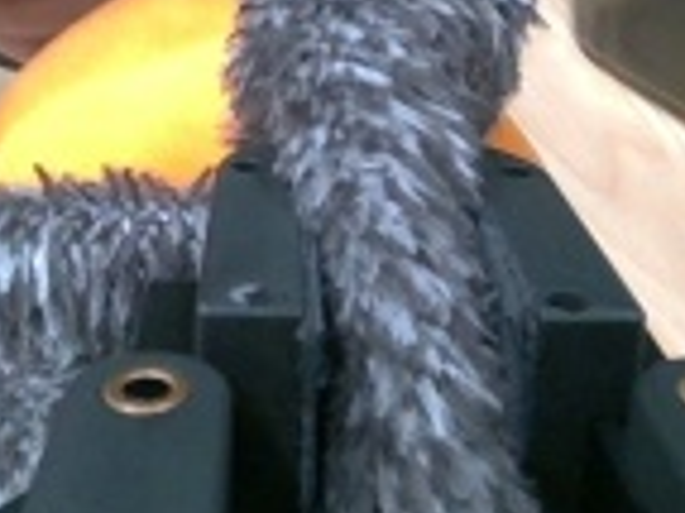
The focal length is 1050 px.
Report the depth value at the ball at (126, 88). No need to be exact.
approximately 14 centimeters
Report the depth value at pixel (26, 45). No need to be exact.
approximately 23 centimeters
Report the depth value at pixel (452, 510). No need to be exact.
approximately 7 centimeters
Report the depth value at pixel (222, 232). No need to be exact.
approximately 8 centimeters
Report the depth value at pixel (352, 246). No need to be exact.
approximately 8 centimeters
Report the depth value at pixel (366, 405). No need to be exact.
approximately 8 centimeters
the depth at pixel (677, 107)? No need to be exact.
approximately 32 centimeters
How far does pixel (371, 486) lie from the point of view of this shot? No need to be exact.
approximately 7 centimeters
